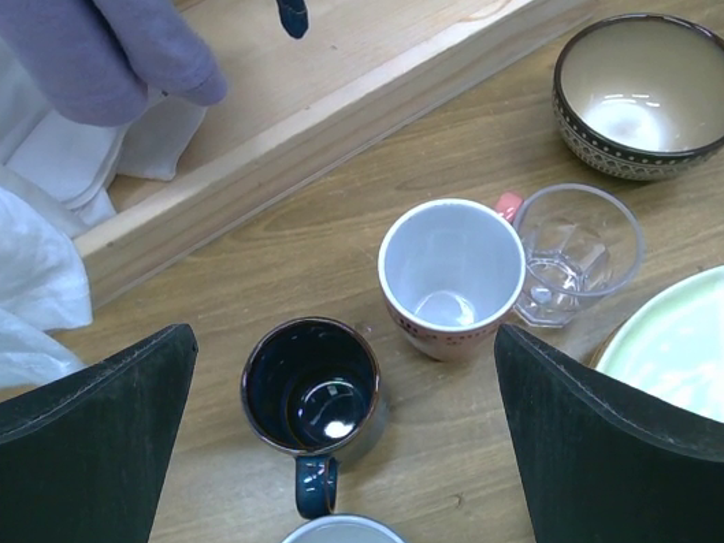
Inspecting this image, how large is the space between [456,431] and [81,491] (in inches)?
9.37

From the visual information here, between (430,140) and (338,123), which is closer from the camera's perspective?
(338,123)

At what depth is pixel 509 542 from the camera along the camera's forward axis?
10.84 inches

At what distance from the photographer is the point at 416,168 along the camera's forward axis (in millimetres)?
379

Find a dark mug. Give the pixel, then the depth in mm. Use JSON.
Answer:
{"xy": [312, 389], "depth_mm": 305}

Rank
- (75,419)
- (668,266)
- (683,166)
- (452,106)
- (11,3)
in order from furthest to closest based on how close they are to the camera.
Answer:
(452,106) > (668,266) > (683,166) > (11,3) > (75,419)

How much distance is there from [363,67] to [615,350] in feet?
0.924

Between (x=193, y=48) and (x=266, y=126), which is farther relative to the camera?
(x=266, y=126)

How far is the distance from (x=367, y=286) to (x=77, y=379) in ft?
0.816

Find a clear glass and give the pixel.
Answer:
[579, 249]

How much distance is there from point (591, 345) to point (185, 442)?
24.7cm

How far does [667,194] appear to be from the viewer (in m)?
0.349

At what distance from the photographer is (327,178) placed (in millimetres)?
383

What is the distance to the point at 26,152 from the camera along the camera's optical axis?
356 mm

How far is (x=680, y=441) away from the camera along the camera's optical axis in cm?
7.0

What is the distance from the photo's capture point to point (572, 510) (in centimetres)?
9.6

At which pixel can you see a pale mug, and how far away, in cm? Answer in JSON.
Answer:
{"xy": [452, 272], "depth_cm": 31.0}

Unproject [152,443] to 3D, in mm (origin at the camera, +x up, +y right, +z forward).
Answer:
(-40, -48, 123)

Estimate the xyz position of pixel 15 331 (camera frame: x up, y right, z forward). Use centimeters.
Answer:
(-1.6, -9.1, 14.1)

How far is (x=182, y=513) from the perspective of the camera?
0.982ft
